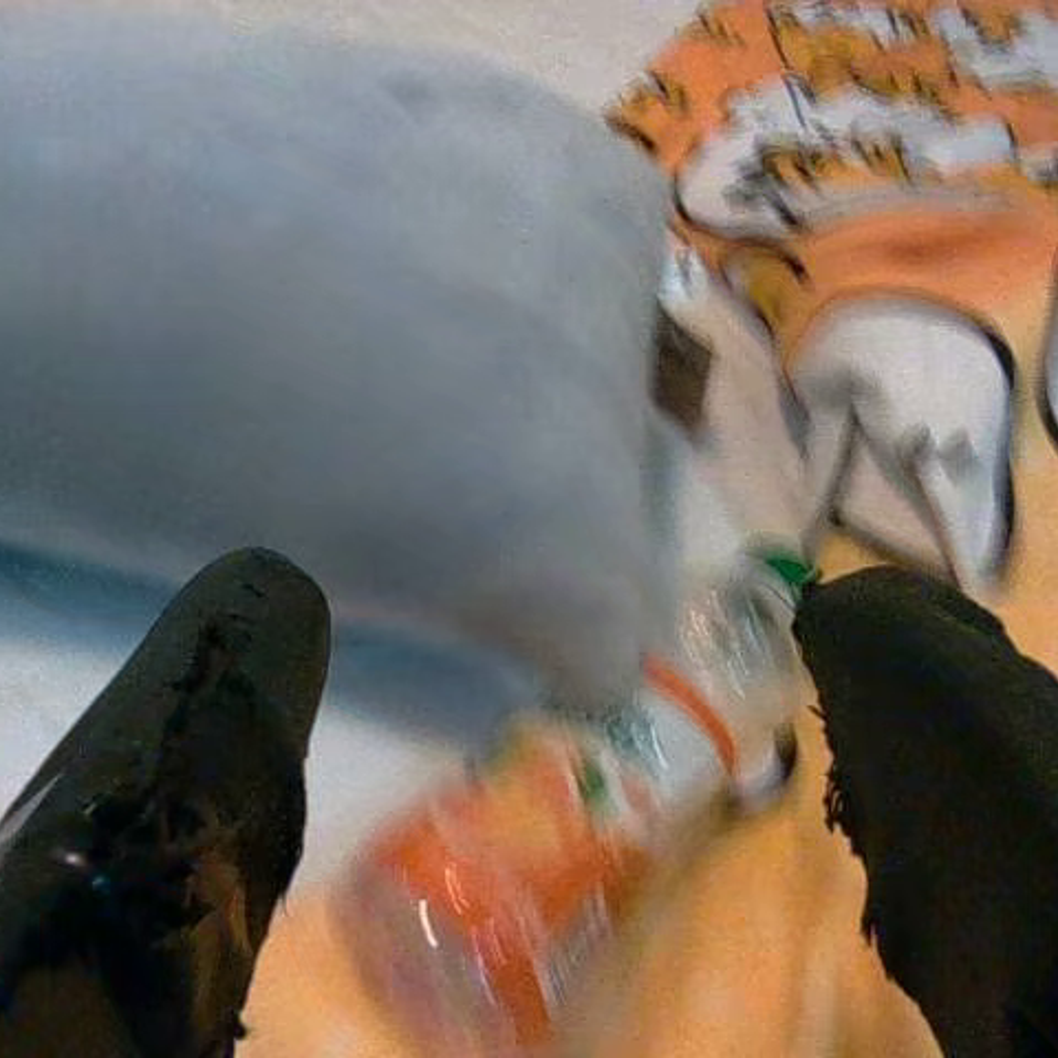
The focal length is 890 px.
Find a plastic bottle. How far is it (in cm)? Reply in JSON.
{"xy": [481, 898], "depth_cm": 19.3}
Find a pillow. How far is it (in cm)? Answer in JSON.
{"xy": [168, 292], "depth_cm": 22.1}
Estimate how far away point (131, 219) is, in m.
0.23
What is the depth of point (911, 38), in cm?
69.6
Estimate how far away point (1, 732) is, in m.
0.28
